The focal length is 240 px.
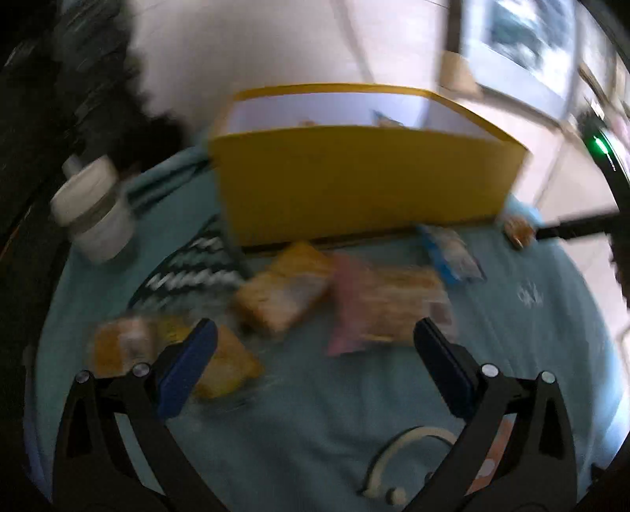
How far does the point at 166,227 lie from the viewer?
0.26 metres

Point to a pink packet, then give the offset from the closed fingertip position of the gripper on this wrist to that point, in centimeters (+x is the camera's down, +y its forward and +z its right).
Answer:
(386, 307), offset (0.3, 2.3, 4.9)

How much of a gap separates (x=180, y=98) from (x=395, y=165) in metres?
0.38

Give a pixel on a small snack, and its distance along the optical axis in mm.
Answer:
(520,229), 223 mm

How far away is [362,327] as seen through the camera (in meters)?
0.14

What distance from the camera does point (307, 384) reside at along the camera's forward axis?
5.86 inches

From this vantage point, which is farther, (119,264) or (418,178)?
(119,264)

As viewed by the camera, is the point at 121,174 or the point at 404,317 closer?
the point at 404,317

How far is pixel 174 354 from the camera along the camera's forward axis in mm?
72

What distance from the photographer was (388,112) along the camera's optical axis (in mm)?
340

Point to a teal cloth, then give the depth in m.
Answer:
[315,394], 0.144 m

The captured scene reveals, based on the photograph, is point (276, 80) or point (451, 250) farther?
point (276, 80)

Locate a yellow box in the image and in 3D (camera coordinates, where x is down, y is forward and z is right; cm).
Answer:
(366, 181), at (-5.3, 17.7, 4.0)

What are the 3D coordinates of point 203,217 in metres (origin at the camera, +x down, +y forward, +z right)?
(-0.040, 0.264, -0.131)

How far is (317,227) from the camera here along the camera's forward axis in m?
0.20

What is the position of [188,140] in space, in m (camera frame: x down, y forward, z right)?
(-0.204, 0.370, -0.232)

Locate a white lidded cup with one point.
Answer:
(91, 209)

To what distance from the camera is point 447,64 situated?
0.31 meters

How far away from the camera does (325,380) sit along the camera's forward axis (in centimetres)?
15.1

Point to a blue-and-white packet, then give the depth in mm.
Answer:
(449, 252), 202 mm

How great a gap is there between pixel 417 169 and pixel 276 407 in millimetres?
206

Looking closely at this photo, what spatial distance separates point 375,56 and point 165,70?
1.207ft

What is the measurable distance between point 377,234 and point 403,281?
6.9cm
